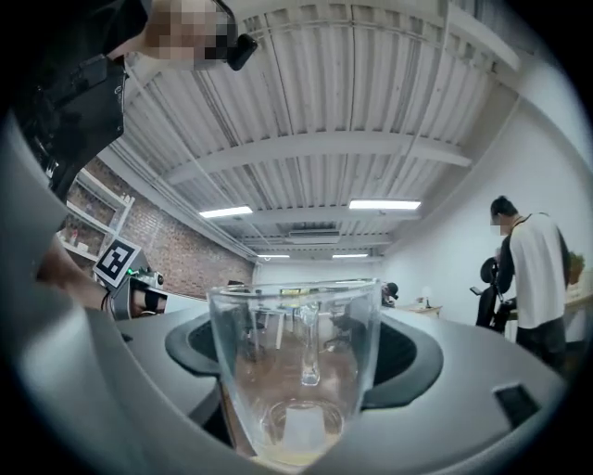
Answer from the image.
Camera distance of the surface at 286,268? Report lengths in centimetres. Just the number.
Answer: 528.8
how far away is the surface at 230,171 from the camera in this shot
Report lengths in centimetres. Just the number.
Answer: 211.7
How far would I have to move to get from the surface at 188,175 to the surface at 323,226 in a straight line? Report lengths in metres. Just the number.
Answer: 3.312
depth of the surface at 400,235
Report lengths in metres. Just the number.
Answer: 3.489
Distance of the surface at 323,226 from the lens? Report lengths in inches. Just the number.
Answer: 152.5
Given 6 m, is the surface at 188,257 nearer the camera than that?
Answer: Yes.
